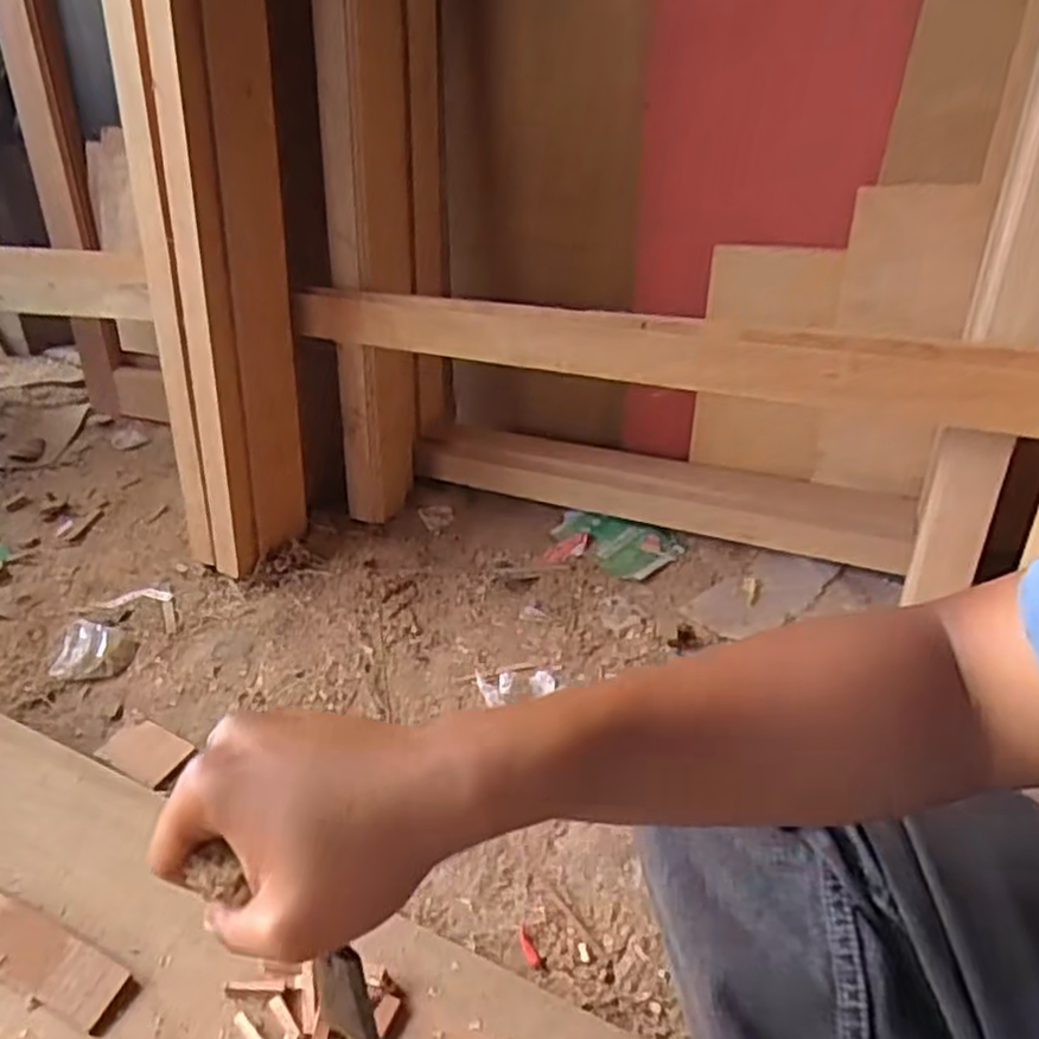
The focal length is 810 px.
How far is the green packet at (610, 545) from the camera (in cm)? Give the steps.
Edge pixels: (551, 531), (674, 561)
Physical size ~ 16.6 cm
Size in pixels = sqrt((674 - 551)**2 + (561 - 531)**2) = 127 px
Depth = focal length * physical size / size in pixels = 810 * 16.6 / 127 = 105.9 cm
